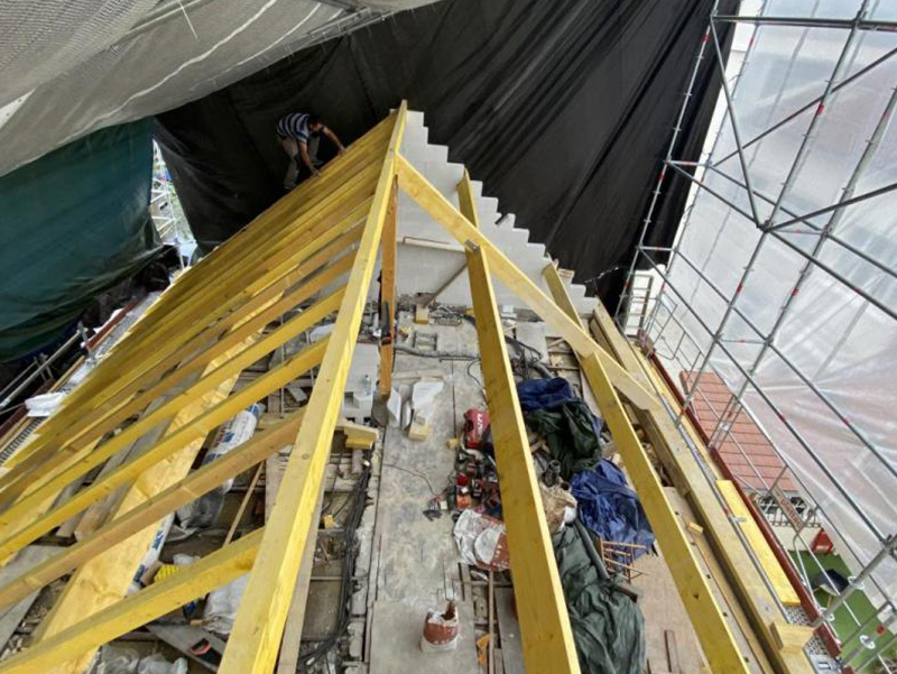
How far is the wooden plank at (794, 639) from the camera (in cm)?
387.7
